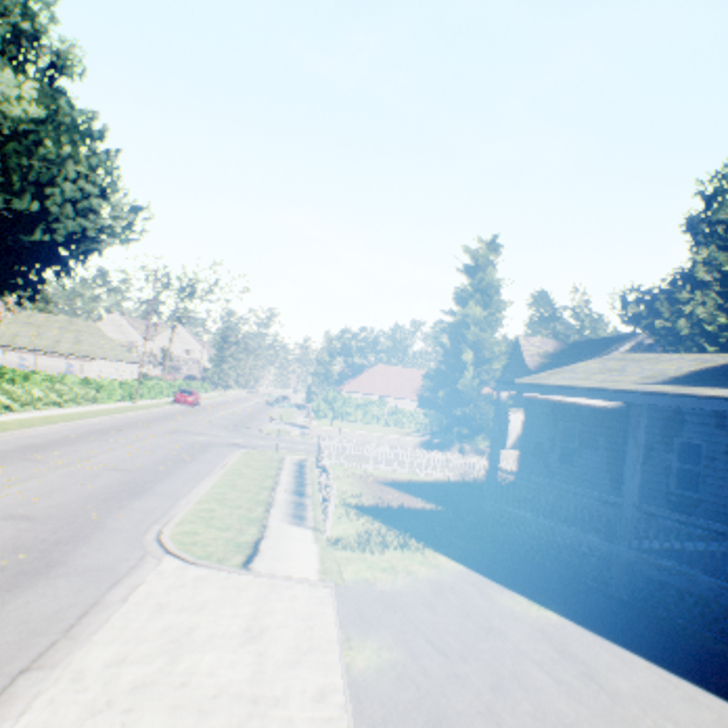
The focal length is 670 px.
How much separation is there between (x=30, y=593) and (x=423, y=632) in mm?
5894

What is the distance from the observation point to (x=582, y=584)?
14.7 metres

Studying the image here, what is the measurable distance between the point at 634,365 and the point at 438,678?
61.1 ft

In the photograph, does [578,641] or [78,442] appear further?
[78,442]

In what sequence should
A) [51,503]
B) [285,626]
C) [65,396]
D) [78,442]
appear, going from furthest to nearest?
[65,396] → [78,442] → [51,503] → [285,626]

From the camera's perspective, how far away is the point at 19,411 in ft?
123

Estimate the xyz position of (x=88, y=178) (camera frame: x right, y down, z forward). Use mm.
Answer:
(-12680, -8632, 32003)

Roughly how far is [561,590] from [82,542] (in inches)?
380

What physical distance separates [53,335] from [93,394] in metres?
34.9

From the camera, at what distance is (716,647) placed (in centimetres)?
1137

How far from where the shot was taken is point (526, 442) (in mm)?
25033

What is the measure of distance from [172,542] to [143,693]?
649 cm

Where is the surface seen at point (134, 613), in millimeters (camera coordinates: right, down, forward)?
(-3221, 3564, 9861)

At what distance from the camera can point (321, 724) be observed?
7.28 meters

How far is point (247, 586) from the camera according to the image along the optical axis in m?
11.6

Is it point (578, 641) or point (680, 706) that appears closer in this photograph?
point (680, 706)

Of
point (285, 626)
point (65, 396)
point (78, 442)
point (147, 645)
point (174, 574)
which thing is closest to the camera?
point (147, 645)

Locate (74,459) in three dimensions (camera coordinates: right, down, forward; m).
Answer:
(-9.84, 3.26, 23.79)

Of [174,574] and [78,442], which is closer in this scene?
[174,574]

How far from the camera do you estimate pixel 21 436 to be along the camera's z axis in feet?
92.9

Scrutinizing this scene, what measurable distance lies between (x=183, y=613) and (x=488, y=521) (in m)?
10.5

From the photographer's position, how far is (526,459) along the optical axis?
81.7 feet

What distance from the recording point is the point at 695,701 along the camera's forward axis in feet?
29.4
